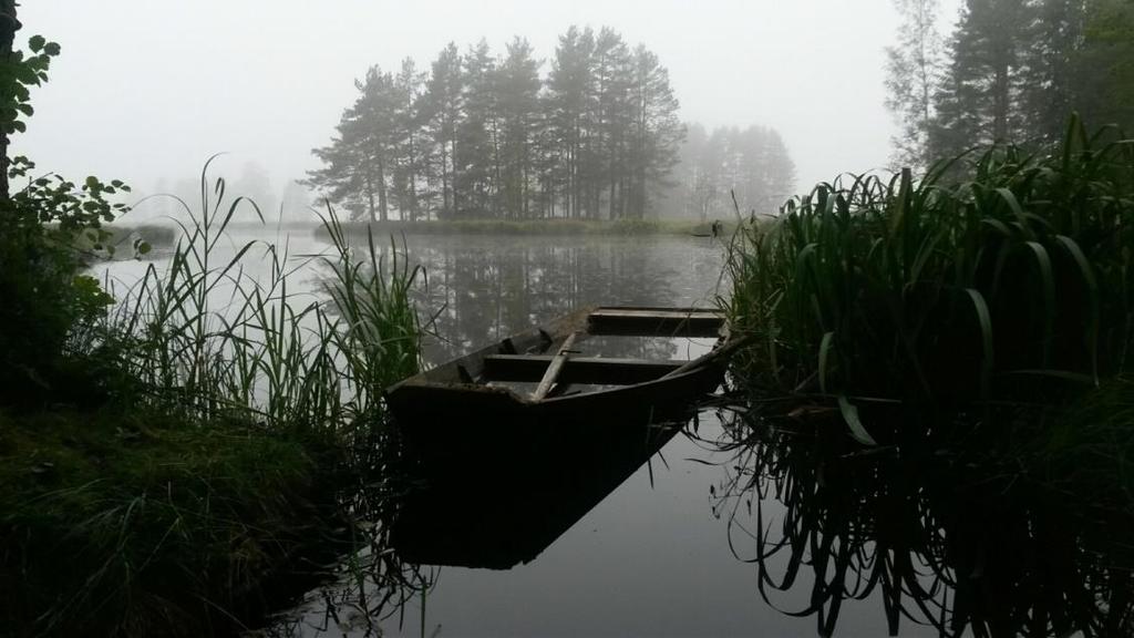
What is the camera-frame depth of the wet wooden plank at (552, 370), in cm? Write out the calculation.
Opposite edges: (576, 331), (537, 401)
Actual size across the view ≈ 23.3 cm
Size in pixels = √((576 − 537)² + (401 − 331)²) = 80 px
Focal length ≈ 750 px
Depth = focal length × actual size ÷ size in pixels = 750 × 23.3 ÷ 80 = 218.4 cm
